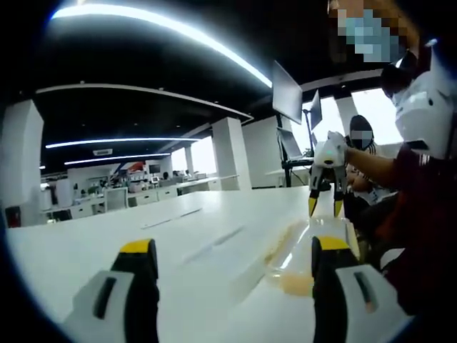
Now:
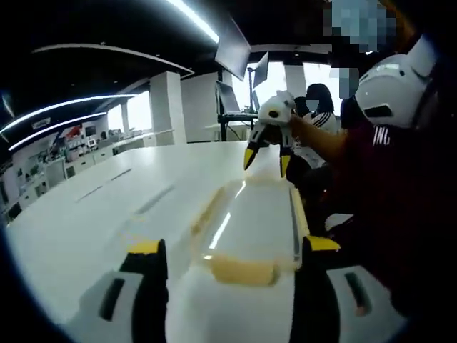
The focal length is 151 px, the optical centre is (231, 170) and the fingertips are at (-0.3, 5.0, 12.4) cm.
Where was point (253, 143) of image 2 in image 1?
[314, 190]
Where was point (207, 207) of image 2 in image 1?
[277, 242]
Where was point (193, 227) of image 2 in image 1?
[266, 256]
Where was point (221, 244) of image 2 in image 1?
[289, 266]
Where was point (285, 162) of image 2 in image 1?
[338, 205]
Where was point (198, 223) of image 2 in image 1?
[270, 253]
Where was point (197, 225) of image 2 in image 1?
[269, 255]
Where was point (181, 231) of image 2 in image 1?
[254, 259]
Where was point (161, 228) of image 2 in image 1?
[235, 256]
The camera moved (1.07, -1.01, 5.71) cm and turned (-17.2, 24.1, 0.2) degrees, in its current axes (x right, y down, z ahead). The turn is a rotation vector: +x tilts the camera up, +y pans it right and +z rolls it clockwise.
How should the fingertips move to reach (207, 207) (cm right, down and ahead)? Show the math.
In image 1: (277, 242)
Lens distortion: too large to triangulate
Depth by eye ≈ 24.6 cm
Right of the camera ≈ -4.1 cm
Down from the camera ≈ 6.2 cm
Offset = (right, down, depth) - fingertips = (-4.1, 6.2, 24.6) - (-0.3, 5.0, 12.4) = (-3.8, 1.2, 12.2) cm
Between the fingers? no
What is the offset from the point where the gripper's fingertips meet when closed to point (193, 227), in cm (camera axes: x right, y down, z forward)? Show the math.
In image 1: (266, 256)
Lens distortion: too large to triangulate
Depth by eye ≈ 20.1 cm
Right of the camera ≈ -5.5 cm
Down from the camera ≈ 8.2 cm
Offset = (right, down, depth) - fingertips = (-5.5, 8.2, 20.1) - (-0.3, 5.0, 12.4) = (-5.2, 3.2, 7.7) cm
Between the fingers? no
